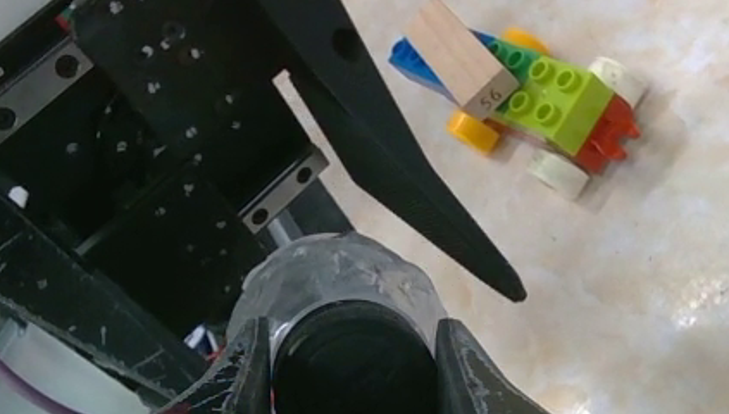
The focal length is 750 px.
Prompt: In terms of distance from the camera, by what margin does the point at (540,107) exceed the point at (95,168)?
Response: Around 0.109m.

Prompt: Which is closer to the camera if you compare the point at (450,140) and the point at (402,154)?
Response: The point at (402,154).

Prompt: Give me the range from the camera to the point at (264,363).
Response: Around 0.131m.

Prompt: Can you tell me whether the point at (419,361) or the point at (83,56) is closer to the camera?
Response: The point at (419,361).

